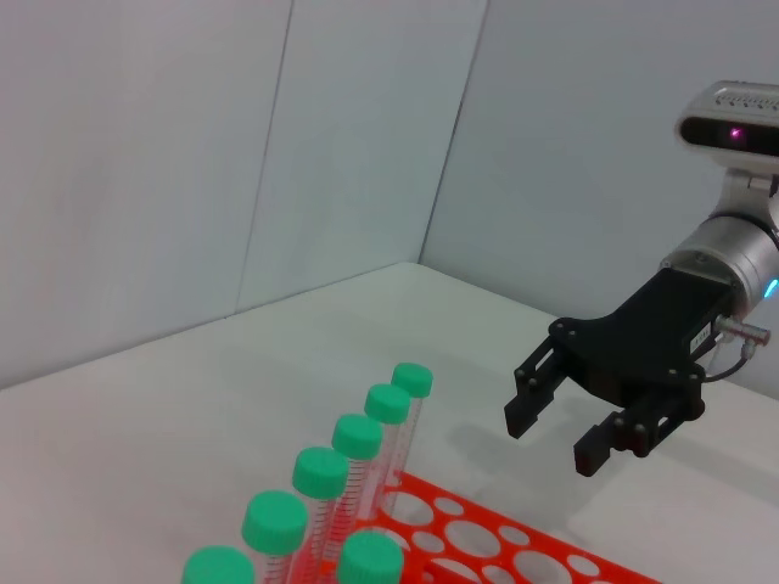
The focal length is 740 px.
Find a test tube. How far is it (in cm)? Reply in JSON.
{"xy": [320, 473], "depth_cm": 28.3}
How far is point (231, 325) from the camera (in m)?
0.655
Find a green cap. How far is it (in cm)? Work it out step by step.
Pixel: (276, 517)
Endpoints: (267, 554), (282, 491)
Apparent size = √((282 - 267)² + (554 - 491)²) = 65 px
Physical size ≈ 2.1 cm
Depth = focal length · physical size / apparent size = 740 · 2.1 / 65 = 23.9 cm
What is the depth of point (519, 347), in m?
0.786
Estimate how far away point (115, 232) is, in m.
0.524
